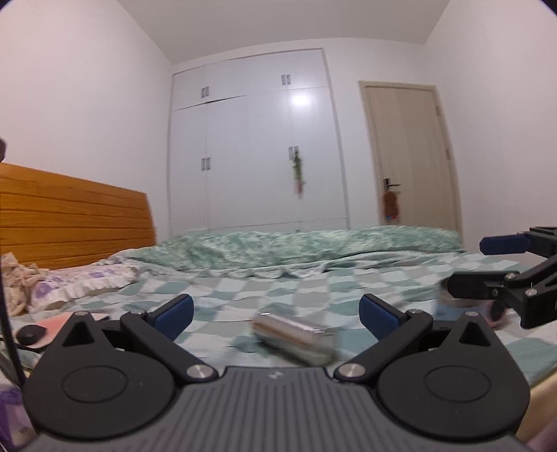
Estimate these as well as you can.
> Estimate how far from the lens the white wardrobe at column 251, row 139 is.
It's about 242 cm away.
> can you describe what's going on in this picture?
it's a low view across a bed with a patterned sheet and some crumpled fabric towards the back. black gripper parts fill the front, and a few blurry items lie on the bed. behind it there are white walls, tall cupboards and a closed door.
> Depth order question: does the spot at column 77, row 285 come after the cup at column 294, row 339 going away from the camera? Answer yes or no.
yes
> The checked bedsheet at column 243, row 288: less than 170 cm from camera? Answer yes or no.
yes
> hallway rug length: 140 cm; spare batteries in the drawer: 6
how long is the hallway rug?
the hallway rug is 140 cm long.
> Hey, which is nearer the camera, point column 357, row 121 or point column 82, row 269?
The closer one is point column 82, row 269.
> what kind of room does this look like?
a bedroom
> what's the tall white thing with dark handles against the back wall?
a wardrobe
